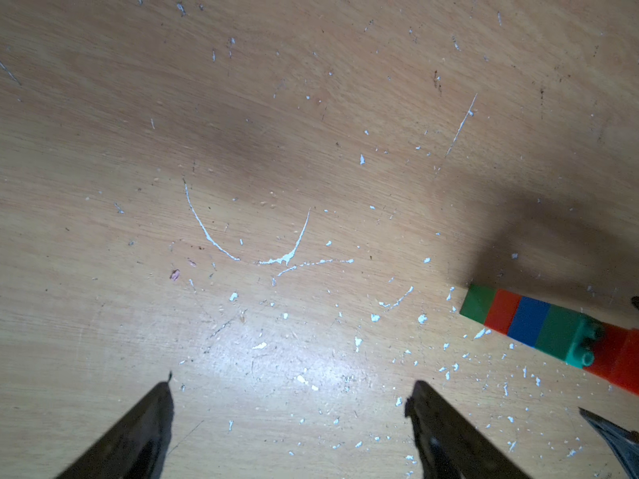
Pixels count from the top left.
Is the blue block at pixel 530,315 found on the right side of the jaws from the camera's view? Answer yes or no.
Yes
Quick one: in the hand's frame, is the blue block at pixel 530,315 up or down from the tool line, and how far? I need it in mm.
46mm down
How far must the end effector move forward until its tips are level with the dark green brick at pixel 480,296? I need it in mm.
138mm
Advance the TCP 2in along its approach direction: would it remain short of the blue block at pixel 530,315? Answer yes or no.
Yes
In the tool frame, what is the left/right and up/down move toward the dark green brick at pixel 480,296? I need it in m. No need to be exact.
0.18m to the right, 0.07m down
